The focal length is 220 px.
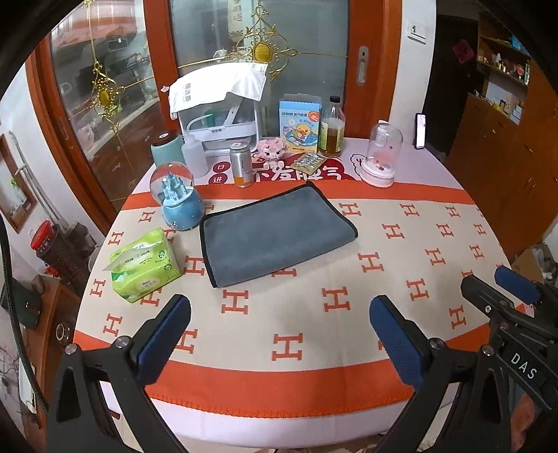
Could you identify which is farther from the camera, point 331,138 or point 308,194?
point 331,138

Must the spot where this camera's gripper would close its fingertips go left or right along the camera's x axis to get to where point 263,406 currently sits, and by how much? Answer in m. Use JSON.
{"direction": "left", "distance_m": 0.021}

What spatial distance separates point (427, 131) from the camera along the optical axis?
2379 millimetres

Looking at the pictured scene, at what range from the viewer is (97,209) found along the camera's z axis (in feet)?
3.313

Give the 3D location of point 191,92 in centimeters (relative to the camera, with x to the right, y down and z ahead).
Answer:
(-24.7, -41.3, 48.3)

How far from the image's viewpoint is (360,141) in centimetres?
73.6

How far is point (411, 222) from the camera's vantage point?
0.461 meters

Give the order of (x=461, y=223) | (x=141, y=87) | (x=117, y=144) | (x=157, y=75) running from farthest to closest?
(x=117, y=144) > (x=141, y=87) > (x=157, y=75) > (x=461, y=223)

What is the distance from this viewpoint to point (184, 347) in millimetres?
301

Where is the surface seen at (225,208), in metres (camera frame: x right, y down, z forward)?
(-0.124, -0.065, 0.502)

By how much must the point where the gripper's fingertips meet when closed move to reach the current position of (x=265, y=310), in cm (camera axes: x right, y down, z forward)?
(-2.0, 9.0, 21.6)

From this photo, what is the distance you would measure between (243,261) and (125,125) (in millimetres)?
911

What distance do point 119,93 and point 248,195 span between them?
79.7 cm

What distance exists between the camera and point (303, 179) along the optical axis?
0.568 m

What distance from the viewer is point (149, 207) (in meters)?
0.526

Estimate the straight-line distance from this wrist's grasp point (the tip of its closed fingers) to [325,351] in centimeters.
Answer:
23.5

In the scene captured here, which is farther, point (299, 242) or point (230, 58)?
point (230, 58)

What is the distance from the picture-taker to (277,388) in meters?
0.263

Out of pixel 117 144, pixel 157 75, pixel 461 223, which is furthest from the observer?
pixel 117 144

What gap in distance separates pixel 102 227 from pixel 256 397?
145.6cm

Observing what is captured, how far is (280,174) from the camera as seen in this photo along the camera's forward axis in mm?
589

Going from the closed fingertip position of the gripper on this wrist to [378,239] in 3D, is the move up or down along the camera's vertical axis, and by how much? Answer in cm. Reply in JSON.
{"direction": "up", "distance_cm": 2.7}

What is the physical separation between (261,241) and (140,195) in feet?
1.468

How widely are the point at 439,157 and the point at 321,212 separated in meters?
2.815

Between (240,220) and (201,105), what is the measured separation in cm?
42.3

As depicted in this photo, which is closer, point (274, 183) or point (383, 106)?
point (274, 183)

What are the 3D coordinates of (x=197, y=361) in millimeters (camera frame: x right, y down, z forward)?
(-129, 203, 288)
